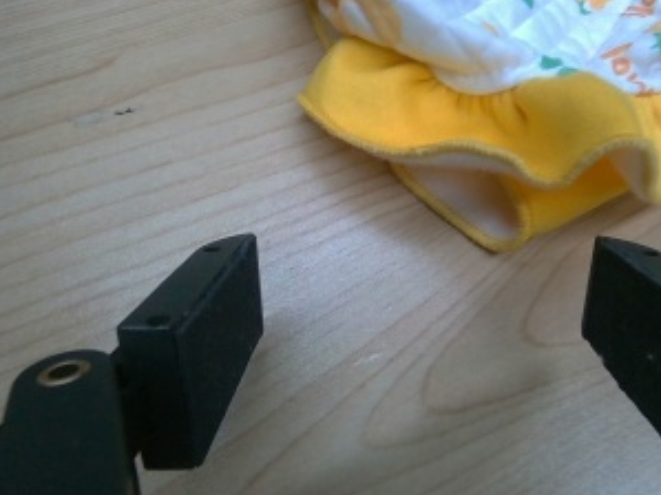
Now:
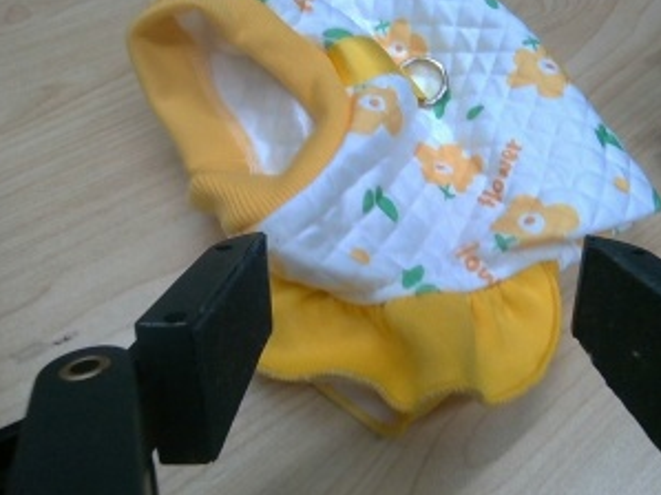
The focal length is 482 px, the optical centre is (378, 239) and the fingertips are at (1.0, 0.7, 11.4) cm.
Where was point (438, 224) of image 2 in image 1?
[574, 31]
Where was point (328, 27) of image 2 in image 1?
out of view
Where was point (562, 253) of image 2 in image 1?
out of view
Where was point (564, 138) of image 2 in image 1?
out of view
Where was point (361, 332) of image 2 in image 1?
[478, 125]
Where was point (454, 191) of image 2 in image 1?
[589, 7]
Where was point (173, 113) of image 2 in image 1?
out of view
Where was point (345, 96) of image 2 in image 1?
out of view
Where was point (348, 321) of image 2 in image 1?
[462, 114]
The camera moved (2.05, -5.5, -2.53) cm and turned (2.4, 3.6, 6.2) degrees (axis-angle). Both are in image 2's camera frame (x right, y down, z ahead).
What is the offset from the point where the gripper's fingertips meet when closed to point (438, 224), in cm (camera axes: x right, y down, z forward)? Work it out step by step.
Match in image 1: (574, 31)
Lens distortion: small
With the camera's turn undone = (574, 31) rotated by (-2.4, -3.6, -6.2) degrees = (515, 41)
Parallax in y = 41 - 224 = -183 px
Pixels from centre = 41 - 239 = -198 px
Depth = (focal length * move down - pixels from centre * move ahead) / parallax = (482 * (-5.5) - (-198) * (-2.53)) / (-183) = (-2651 - 500.94) / (-183) = -3151.94 / (-183) = 17.2 cm
Right of the camera = (x - centre x) * depth / focal length = (438 - 378) * 17.2 / 482 = 2.1 cm
Down from the camera = (y - centre y) * depth / focal length = (224 - 239) * 17.2 / 482 = -0.5 cm
Offset = (right, down, depth) - fingertips = (2.1, -0.5, 17.2) - (1.0, 0.7, 11.4) = (1.1, -1.2, 5.8) cm
Is that point where the fingertips would close? no
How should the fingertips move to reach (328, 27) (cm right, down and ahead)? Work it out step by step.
Match in image 1: out of view, so can't triangulate
Estimated depth ≈ 18.4 cm
Right of the camera = (x - centre x) * depth / focal length = (328 - 378) * 18.4 / 482 = -1.9 cm
Down from the camera = (y - centre y) * depth / focal length = (27 - 239) * 18.4 / 482 = -8.1 cm
Offset = (right, down, depth) - fingertips = (-1.9, -8.1, 18.4) - (1.0, 0.7, 11.4) = (-2.9, -8.8, 7.0) cm
Is that point where the fingertips would close? no
